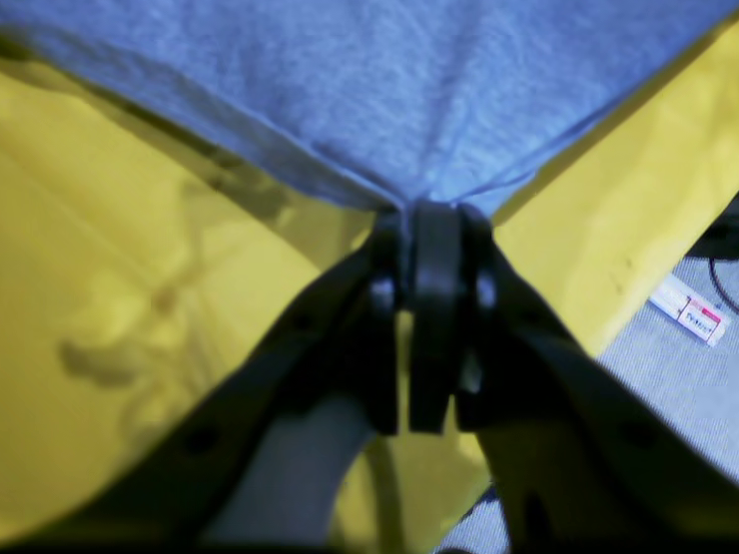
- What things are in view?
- There is a blue cloth, a yellow surface, a dark gripper, a small white labelled item and a grey surface.
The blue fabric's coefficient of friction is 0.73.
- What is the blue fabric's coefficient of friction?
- The blue fabric's coefficient of friction is 0.73.
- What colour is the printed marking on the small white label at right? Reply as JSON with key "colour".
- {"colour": "red"}
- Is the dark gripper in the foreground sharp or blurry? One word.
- Blurry
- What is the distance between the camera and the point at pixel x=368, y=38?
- 0.237 m
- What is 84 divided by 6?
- 84 divided by 6 is 14.
